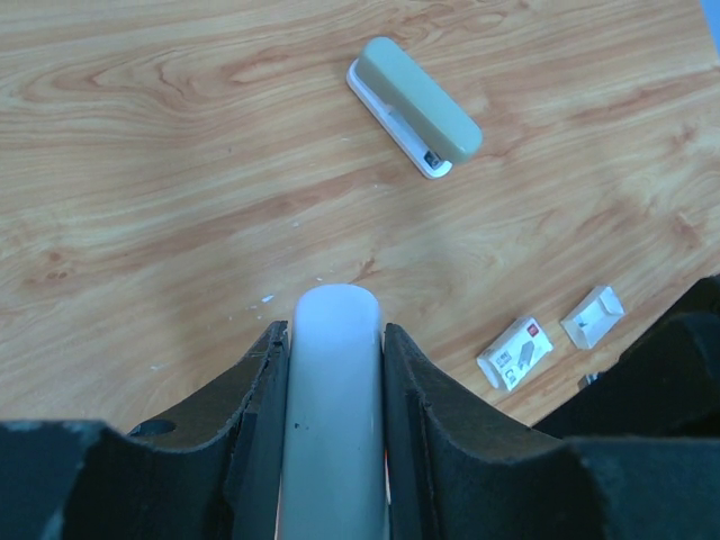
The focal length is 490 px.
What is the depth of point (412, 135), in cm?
36.3
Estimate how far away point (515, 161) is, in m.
0.411
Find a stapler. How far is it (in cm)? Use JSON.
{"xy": [423, 118], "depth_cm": 32.8}
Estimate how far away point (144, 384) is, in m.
0.285
